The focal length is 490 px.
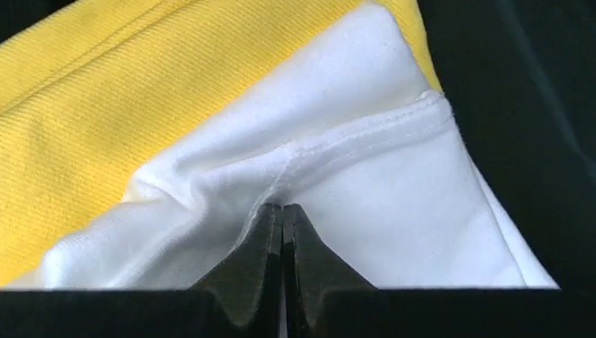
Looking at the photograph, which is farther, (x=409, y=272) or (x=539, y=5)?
(x=539, y=5)

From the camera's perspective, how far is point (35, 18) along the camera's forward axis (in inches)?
5.76

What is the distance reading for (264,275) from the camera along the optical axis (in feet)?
0.298

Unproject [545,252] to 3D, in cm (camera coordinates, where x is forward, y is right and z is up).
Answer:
(19.5, 9.6, -3.2)

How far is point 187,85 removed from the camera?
12.9 centimetres

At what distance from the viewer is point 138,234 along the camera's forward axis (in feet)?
0.387

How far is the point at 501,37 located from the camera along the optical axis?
6.99 inches

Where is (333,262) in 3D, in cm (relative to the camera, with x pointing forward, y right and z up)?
(9.8, 0.7, -1.8)

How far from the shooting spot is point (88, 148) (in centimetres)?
12.2

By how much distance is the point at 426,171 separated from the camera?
14.6 centimetres

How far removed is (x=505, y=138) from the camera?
0.610 feet

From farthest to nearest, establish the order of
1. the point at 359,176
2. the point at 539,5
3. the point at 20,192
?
the point at 539,5, the point at 359,176, the point at 20,192

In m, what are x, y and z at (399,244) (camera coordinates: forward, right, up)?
(0.145, 0.029, -0.022)

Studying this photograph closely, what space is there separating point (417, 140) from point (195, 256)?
70 mm

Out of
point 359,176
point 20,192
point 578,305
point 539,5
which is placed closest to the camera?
point 578,305

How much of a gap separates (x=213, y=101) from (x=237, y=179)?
0.94 inches

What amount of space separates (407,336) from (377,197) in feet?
0.358

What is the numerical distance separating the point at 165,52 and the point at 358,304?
10.6 centimetres

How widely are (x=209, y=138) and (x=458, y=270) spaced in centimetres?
8.6

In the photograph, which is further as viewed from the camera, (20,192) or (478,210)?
(478,210)

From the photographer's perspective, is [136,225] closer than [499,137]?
Yes

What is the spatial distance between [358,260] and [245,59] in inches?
2.56

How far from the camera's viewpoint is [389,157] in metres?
0.142
